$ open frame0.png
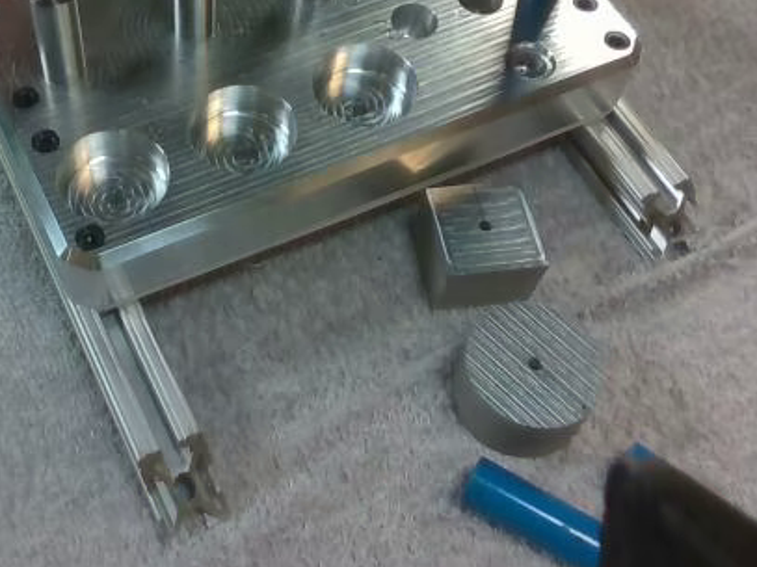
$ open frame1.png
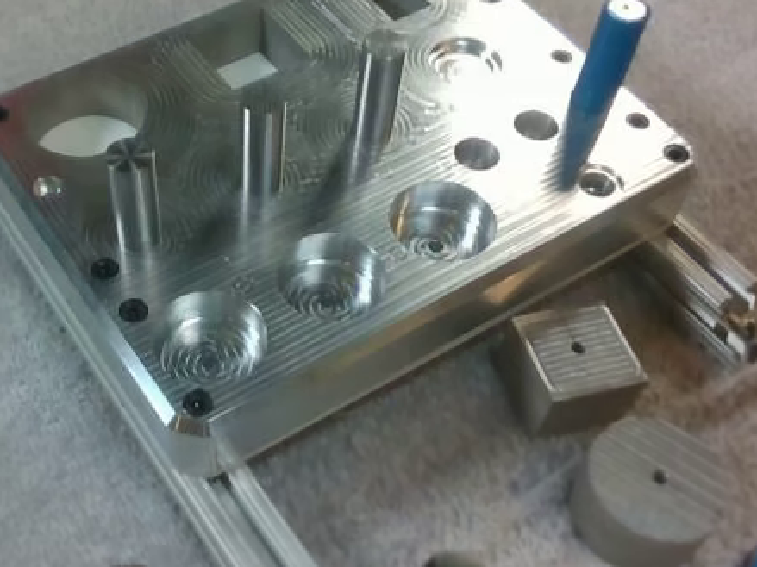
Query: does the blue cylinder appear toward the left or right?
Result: Right
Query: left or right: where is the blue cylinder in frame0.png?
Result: Right
